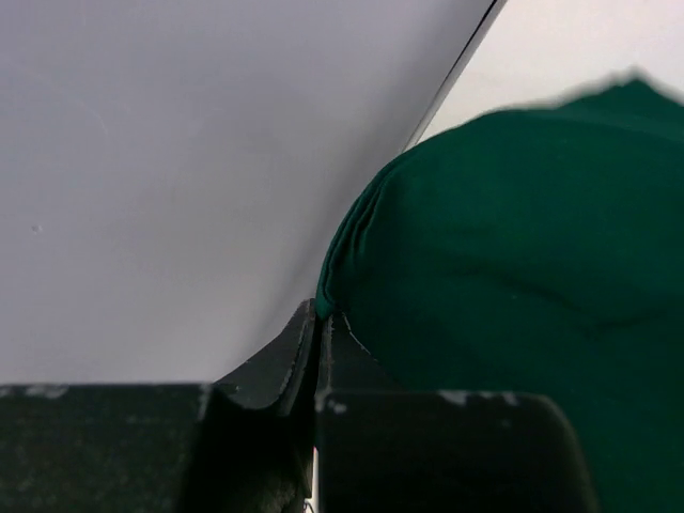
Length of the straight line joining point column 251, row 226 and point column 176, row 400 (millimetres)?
291 mm
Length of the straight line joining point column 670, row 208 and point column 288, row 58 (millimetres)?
241 mm
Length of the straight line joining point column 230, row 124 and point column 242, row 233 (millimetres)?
86 mm
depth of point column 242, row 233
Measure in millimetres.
314 mm
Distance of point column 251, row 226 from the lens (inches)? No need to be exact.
12 in
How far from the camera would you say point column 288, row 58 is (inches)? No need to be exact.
10 in
